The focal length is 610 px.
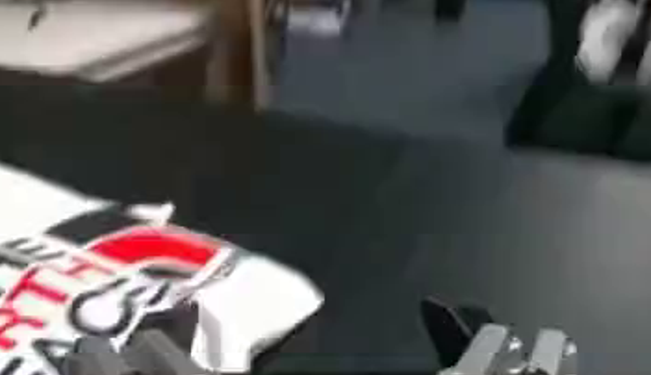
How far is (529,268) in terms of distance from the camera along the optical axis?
39.3 centimetres

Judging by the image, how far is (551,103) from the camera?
1.541 m

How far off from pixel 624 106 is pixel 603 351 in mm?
1195

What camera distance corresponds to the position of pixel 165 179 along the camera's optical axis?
1.647ft

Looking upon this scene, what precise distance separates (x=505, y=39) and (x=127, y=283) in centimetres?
458.2

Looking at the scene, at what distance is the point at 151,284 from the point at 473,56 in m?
4.030

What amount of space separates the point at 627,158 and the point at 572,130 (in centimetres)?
13.6

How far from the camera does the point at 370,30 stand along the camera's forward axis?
15.573 feet

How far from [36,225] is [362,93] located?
10.008 ft

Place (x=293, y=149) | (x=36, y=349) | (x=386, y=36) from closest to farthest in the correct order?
(x=36, y=349) < (x=293, y=149) < (x=386, y=36)

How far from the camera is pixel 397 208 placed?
46.0 centimetres

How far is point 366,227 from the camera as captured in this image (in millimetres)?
437

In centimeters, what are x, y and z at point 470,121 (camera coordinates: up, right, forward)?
(32.7, 70.7, 303.2)

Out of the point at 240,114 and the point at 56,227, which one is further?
the point at 240,114

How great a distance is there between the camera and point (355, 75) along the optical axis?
3.692m

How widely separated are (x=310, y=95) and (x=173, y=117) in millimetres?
2757

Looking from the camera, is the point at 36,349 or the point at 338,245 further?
the point at 338,245

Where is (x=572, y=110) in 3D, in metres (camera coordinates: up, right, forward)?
(0.188, 0.594, 1.498)

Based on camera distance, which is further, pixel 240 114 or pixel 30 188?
pixel 240 114

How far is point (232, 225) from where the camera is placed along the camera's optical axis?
437mm

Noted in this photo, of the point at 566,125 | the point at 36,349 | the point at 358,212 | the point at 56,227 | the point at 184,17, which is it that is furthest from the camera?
the point at 566,125

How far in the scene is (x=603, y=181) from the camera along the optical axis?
50.5 cm

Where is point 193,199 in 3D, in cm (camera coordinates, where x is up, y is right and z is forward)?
(-0.9, -10.4, 47.2)
